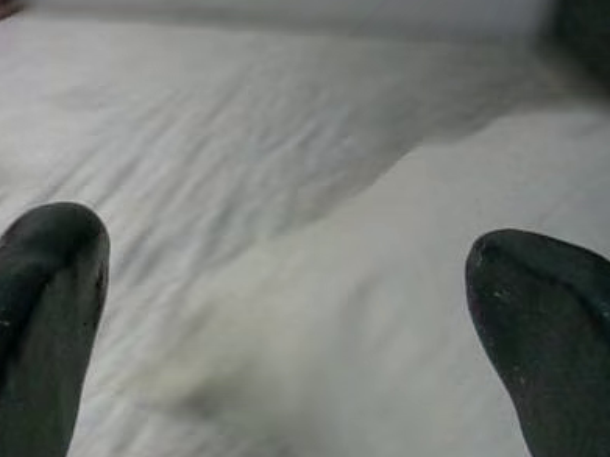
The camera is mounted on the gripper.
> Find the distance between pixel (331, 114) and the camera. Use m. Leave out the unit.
1.048
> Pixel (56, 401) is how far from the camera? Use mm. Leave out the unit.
78
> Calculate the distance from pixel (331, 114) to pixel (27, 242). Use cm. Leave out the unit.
98.9
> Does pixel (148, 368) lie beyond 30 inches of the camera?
No
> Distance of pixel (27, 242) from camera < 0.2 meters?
Yes
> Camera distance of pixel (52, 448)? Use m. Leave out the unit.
0.078
